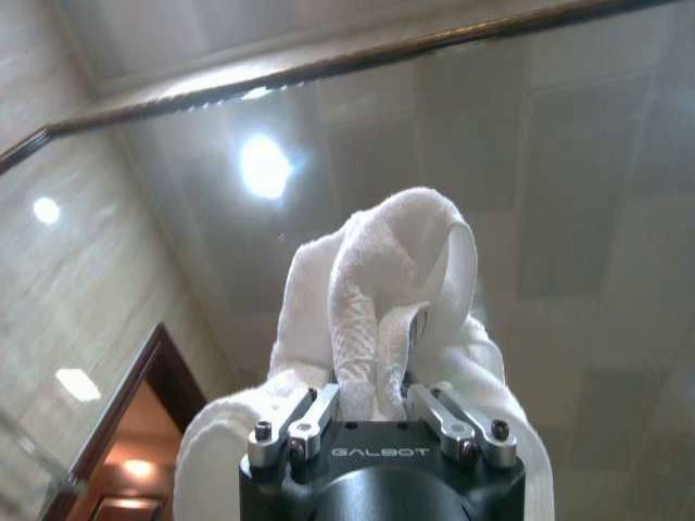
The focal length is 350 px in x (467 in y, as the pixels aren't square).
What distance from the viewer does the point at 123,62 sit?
1.060 meters

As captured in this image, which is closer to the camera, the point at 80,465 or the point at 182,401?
the point at 80,465

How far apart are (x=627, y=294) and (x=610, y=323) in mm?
101

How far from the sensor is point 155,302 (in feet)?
4.297

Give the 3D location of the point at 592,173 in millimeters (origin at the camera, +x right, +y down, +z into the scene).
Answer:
(663, -198, 966)

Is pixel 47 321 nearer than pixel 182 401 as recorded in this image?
Yes

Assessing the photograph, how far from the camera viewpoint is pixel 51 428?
3.153ft

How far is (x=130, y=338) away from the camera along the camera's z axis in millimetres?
1205

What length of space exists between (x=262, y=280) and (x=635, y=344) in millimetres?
1356

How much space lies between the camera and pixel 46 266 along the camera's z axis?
97.4 centimetres

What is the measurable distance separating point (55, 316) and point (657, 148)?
166.4 centimetres

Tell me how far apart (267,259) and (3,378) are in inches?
29.33

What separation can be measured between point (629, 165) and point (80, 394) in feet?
5.336

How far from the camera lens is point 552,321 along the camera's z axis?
1.233 meters

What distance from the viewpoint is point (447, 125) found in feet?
3.182

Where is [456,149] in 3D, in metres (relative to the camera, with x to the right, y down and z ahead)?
(0.298, -0.254, 0.997)

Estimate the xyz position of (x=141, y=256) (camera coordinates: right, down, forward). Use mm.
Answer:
(-755, -33, 1264)

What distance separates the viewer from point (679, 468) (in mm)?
1489

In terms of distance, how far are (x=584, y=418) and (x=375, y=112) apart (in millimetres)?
1278

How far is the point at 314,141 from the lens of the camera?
1062 mm

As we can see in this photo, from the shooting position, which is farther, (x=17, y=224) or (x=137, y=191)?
(x=137, y=191)
